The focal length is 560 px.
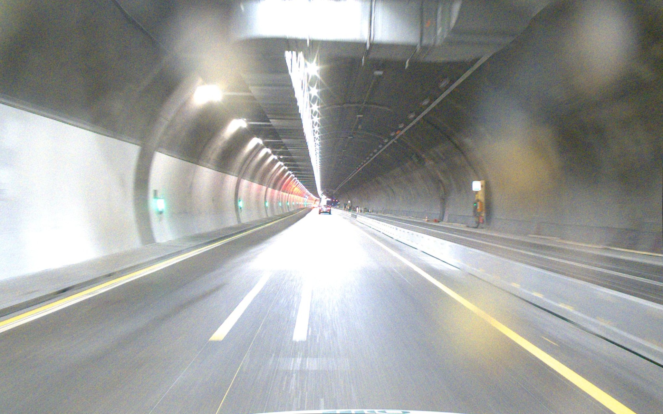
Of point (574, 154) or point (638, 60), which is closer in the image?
point (638, 60)

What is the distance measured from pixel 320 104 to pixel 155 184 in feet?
60.6

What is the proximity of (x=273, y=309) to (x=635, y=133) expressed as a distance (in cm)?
1546

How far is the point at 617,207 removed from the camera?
68.3 feet

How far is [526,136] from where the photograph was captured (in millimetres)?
26613

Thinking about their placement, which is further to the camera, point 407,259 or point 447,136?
point 447,136

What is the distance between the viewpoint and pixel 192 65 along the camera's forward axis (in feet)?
55.6

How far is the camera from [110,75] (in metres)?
13.1

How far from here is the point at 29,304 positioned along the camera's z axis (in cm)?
811

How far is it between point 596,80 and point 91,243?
16.1 metres

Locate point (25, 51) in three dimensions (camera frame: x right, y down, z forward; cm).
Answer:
(-543, -253, 973)

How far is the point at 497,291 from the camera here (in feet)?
32.7

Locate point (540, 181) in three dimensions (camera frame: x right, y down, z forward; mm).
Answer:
(10135, -1054, 27720)

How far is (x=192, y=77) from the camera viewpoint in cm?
1767

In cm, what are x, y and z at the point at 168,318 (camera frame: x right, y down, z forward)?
(-222, 144, 734)

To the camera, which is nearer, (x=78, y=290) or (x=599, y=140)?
(x=78, y=290)

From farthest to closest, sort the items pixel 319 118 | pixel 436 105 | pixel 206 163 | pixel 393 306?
pixel 319 118 → pixel 436 105 → pixel 206 163 → pixel 393 306

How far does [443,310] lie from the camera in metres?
8.21

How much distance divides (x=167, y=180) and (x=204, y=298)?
1281 cm

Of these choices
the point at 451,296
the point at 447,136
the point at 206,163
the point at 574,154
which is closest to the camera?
the point at 451,296

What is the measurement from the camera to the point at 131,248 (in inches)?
641

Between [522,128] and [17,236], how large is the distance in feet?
71.9

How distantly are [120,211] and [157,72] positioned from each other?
3939 mm
